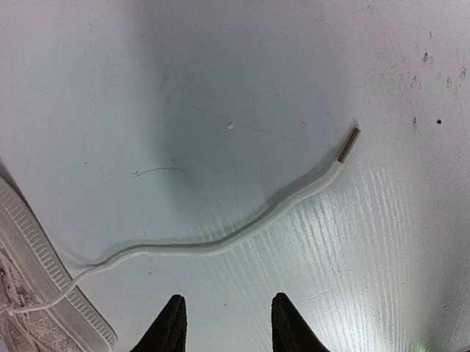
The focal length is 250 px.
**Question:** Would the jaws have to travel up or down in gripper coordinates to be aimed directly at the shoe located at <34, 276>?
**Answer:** To aim directly at the shoe located at <34, 276>, the end effector must shift, in its own frame, down.

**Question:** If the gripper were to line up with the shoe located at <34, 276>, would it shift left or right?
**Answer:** The shoe located at <34, 276> is positioned to the gripper's left.

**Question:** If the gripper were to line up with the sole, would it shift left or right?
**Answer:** The sole is positioned to the gripper's left.

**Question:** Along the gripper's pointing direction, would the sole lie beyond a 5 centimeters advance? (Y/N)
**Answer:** Y

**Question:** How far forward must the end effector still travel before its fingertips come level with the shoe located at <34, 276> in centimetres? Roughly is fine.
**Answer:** The approach-axis offset between the TCP and the shoe located at <34, 276> is 5 centimeters.

